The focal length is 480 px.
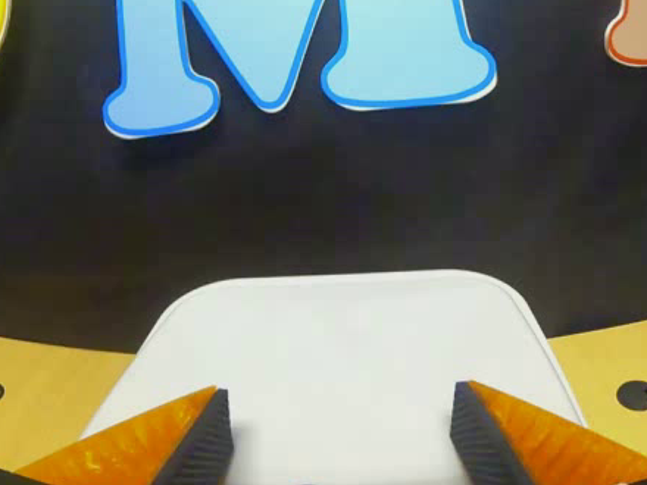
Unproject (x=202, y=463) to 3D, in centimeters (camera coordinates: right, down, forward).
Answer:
(-3.5, 7.3, 11.9)

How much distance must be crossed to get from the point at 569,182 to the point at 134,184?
440mm

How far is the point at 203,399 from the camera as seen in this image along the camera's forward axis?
148 mm

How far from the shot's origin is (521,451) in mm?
105

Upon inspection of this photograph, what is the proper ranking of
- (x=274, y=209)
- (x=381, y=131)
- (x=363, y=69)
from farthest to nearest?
1. (x=274, y=209)
2. (x=381, y=131)
3. (x=363, y=69)

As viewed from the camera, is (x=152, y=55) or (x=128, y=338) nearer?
(x=152, y=55)

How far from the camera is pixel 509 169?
0.420m

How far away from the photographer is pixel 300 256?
0.471 metres

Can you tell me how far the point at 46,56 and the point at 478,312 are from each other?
448 mm

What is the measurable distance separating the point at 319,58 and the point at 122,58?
17.7 centimetres

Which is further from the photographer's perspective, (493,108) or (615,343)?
(615,343)

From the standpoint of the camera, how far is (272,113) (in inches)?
15.11

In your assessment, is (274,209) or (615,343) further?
(615,343)

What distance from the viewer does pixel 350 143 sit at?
39.9 cm

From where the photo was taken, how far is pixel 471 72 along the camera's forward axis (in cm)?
35.1

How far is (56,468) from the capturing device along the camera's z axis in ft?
0.295

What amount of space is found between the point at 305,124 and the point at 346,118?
3.6 cm

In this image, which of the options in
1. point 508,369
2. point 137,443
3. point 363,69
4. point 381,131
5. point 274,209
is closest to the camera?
point 137,443

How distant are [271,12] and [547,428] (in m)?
0.360

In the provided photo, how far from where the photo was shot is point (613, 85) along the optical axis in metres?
0.371

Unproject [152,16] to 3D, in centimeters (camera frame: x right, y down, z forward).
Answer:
(-14.9, -21.3, 33.7)

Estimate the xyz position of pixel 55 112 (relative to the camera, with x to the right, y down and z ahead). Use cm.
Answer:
(-27.0, -13.9, 39.7)

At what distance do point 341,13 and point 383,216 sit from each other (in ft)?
0.700
